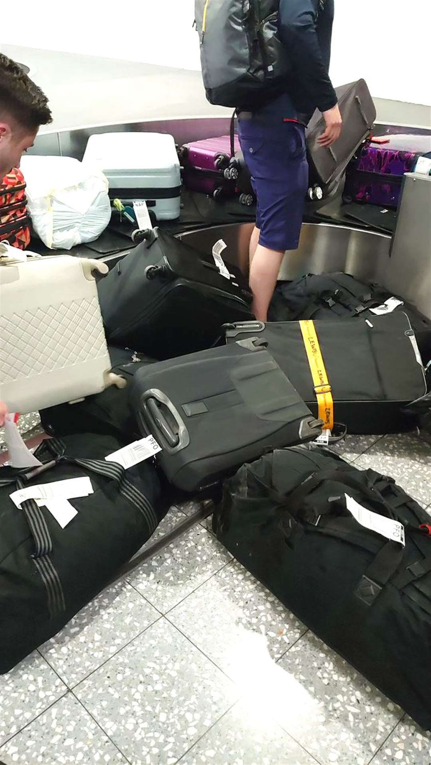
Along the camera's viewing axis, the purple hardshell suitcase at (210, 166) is 3.49 metres out.
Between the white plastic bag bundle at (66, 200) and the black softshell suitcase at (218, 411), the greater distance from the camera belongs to the white plastic bag bundle.
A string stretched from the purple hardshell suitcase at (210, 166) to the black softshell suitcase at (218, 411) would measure 1.84 metres.
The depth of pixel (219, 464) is 2.03 metres.
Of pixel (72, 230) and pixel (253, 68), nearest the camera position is pixel (253, 68).
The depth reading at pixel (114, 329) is 2.57 metres.
